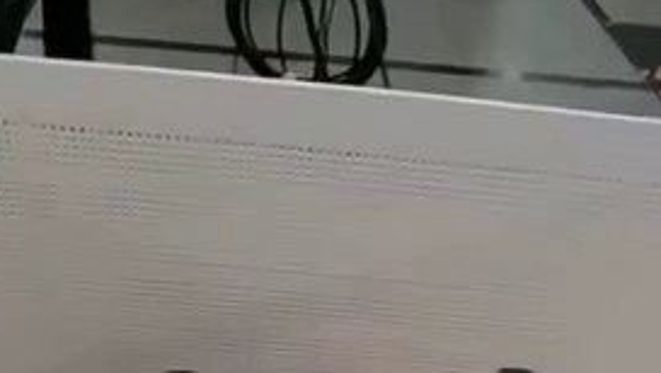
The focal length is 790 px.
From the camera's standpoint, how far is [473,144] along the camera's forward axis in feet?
1.029

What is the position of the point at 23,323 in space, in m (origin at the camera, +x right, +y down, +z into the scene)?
(-0.142, 0.063, 0.347)

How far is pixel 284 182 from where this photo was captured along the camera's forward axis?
0.317 metres

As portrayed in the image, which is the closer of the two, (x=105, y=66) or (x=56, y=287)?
(x=105, y=66)

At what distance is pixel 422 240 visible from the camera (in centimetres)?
33.5

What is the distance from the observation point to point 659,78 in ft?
9.605

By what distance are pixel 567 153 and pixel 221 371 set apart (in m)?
0.183

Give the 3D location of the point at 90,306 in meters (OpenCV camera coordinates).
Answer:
(-0.109, 0.054, 0.344)

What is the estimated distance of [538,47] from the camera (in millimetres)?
3033

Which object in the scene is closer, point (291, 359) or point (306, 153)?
point (306, 153)

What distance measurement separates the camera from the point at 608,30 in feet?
10.738

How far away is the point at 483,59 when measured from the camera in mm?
2896

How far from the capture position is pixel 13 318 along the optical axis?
13.59 inches

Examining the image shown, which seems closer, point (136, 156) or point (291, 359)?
point (136, 156)

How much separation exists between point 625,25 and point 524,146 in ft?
10.760

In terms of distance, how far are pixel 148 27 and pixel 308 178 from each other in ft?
8.314

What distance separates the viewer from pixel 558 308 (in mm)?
356

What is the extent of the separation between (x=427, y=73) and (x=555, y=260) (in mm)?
2456

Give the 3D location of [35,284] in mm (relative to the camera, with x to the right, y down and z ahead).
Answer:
(-132, 43, 336)

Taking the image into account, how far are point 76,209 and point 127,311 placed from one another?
0.056 m

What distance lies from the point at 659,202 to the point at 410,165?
0.339 feet
